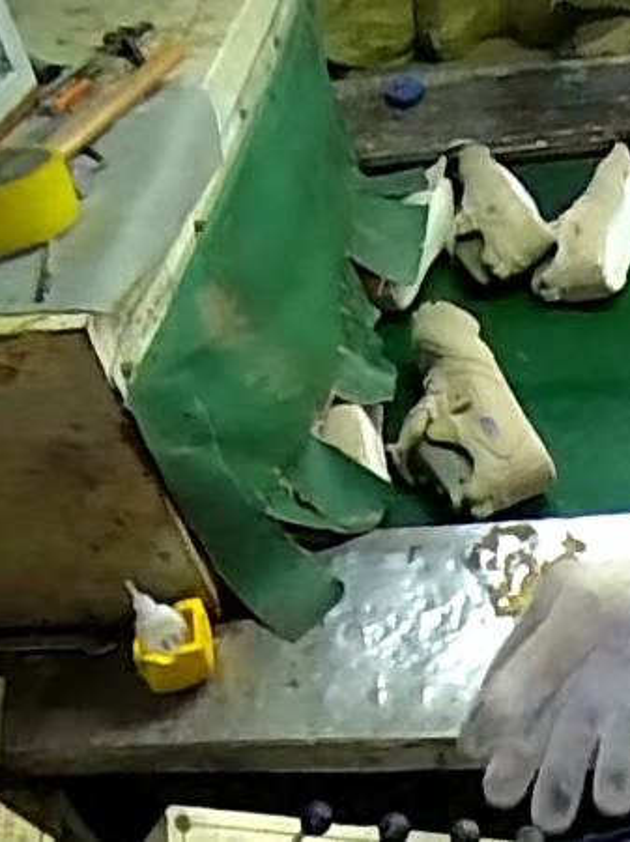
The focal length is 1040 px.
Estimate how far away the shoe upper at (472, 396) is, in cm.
113.2
